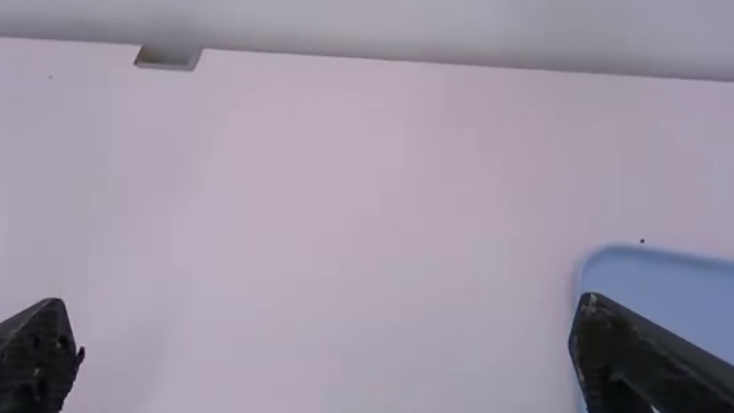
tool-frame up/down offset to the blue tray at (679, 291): 6.4in down
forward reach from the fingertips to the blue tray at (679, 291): 7.3in
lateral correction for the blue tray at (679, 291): right
